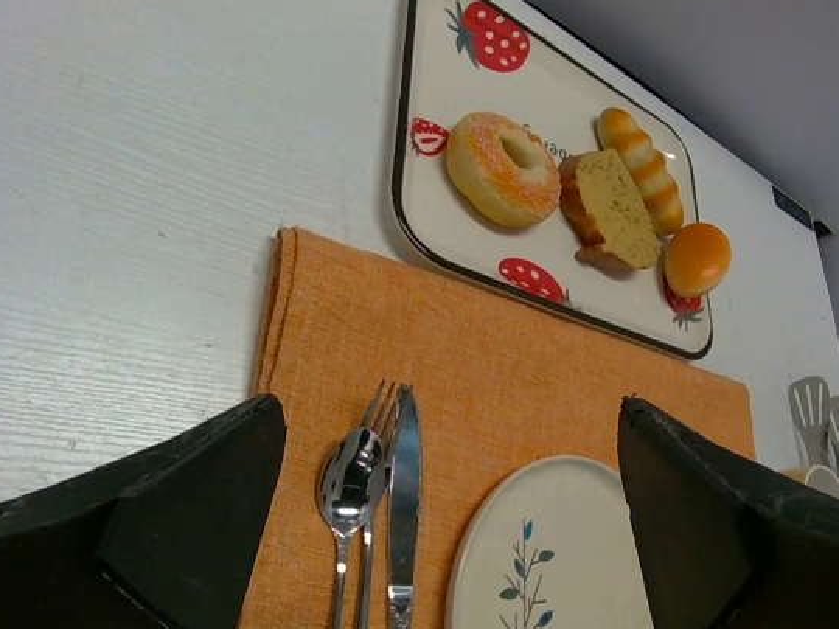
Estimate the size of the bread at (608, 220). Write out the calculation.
Physical size: about 10.2 cm
Edges: (587, 155), (624, 268)
Size in pixels = sqrt((624 - 587)^2 + (268 - 155)^2) = 119 px
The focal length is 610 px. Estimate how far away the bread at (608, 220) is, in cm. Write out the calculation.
Depth = focal length * physical size / size in pixels = 610 * 10.2 / 119 = 52.3 cm
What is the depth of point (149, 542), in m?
0.089
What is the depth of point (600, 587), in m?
0.405
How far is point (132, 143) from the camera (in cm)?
30.6
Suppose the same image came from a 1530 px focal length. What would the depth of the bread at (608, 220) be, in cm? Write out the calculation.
Depth = focal length * physical size / size in pixels = 1530 * 10.2 / 119 = 131.1 cm
